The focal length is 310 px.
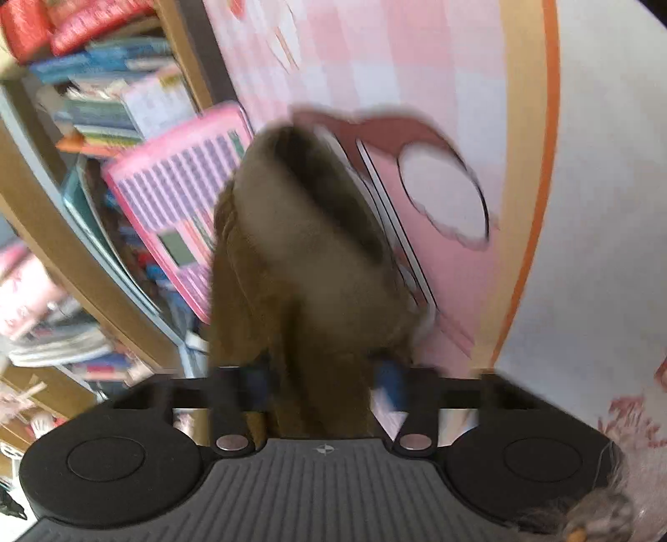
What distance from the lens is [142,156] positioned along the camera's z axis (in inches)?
12.41

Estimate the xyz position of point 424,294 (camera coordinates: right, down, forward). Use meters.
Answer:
(0.052, 0.008, 0.155)

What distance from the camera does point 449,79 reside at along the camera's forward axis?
0.07 metres

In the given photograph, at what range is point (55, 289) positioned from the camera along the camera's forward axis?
12.28 inches

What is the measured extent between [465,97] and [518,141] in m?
0.02

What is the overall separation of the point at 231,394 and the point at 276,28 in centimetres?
17.8

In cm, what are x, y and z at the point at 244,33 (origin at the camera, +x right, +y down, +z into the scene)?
(-5.7, -17.9, 17.1)

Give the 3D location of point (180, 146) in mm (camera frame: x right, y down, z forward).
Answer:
(-166, -153, 314)

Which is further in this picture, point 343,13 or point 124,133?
point 124,133

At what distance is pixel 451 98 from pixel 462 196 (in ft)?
0.11

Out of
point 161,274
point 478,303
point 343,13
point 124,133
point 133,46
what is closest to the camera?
point 343,13

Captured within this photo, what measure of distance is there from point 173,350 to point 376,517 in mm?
671

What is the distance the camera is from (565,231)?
0.06 metres

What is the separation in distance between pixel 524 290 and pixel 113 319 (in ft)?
1.71

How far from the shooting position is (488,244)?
9.2 centimetres

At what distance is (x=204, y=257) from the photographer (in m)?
0.43

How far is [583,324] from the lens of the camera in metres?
0.07

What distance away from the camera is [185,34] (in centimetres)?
23.7

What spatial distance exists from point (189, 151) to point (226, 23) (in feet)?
0.54

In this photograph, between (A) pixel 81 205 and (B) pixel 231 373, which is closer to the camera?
(B) pixel 231 373

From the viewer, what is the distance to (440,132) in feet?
0.28

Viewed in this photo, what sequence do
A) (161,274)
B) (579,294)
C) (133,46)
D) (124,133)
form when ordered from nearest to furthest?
1. (579,294)
2. (133,46)
3. (124,133)
4. (161,274)

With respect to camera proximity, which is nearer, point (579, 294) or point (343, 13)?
point (579, 294)
